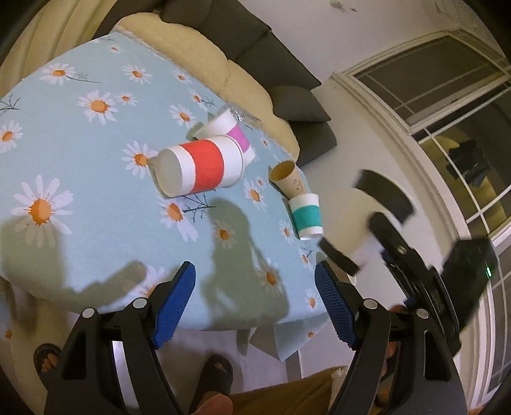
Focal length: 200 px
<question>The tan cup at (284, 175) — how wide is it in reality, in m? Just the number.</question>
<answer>0.06</answer>
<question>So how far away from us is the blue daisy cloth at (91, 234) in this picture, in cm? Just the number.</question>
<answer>12</answer>
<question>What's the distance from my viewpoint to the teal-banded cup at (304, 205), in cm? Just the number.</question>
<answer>43</answer>
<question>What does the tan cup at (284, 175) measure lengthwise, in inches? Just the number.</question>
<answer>4</answer>
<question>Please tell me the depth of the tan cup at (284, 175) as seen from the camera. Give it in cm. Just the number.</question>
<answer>46</answer>
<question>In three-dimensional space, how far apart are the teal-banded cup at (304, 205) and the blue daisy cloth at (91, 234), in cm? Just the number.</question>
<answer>39</answer>
